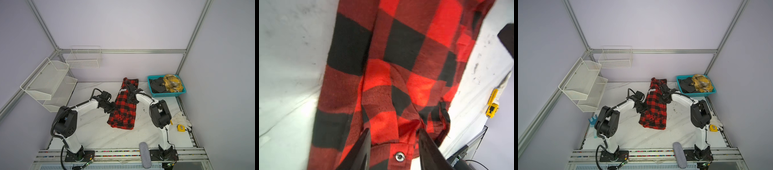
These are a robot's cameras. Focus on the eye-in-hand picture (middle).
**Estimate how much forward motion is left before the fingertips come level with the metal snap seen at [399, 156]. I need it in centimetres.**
2.2 centimetres

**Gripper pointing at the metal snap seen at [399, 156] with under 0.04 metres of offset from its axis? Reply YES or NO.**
NO

